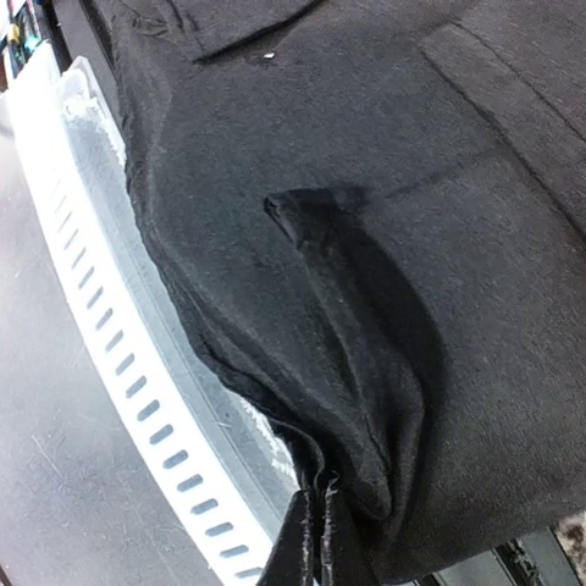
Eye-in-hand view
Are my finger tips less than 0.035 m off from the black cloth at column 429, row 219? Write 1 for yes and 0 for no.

0

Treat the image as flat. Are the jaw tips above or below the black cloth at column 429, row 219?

below

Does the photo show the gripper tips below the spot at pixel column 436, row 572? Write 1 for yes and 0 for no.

0

